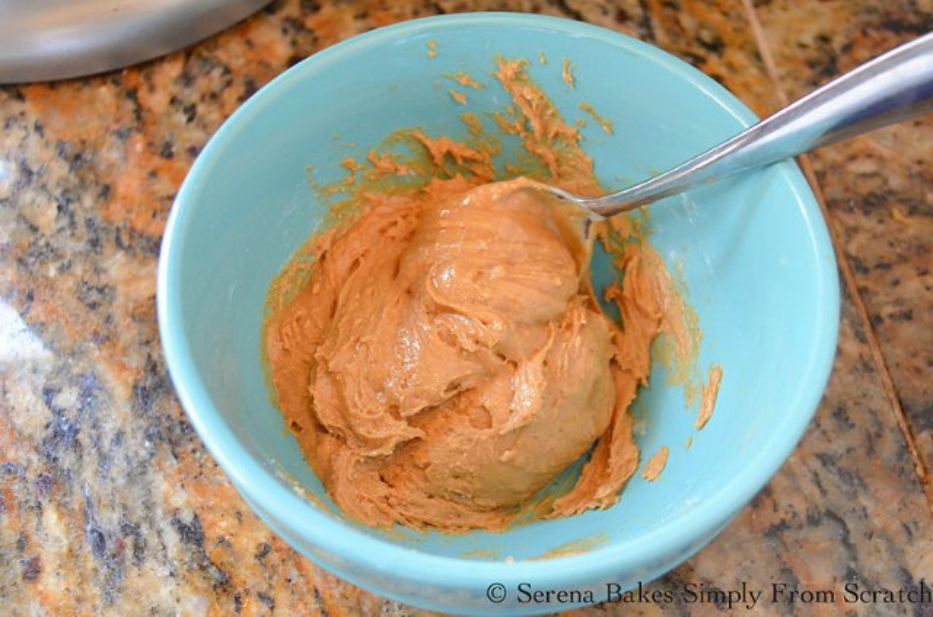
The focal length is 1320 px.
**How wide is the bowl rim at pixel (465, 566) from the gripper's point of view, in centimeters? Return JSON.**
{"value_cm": 14.7}

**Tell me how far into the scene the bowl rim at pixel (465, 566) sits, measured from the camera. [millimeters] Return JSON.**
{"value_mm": 282}

